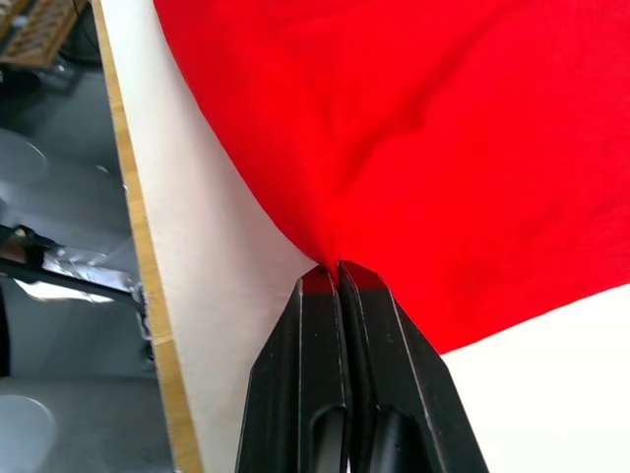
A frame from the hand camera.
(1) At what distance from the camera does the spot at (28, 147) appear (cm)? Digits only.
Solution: 33.3
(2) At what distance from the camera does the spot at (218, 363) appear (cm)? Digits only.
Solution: 12.8
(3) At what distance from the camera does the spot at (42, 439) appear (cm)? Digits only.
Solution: 22.6
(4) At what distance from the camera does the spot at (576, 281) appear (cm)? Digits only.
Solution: 12.7
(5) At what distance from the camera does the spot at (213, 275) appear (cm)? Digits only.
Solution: 14.2
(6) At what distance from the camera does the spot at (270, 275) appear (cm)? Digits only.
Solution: 13.9
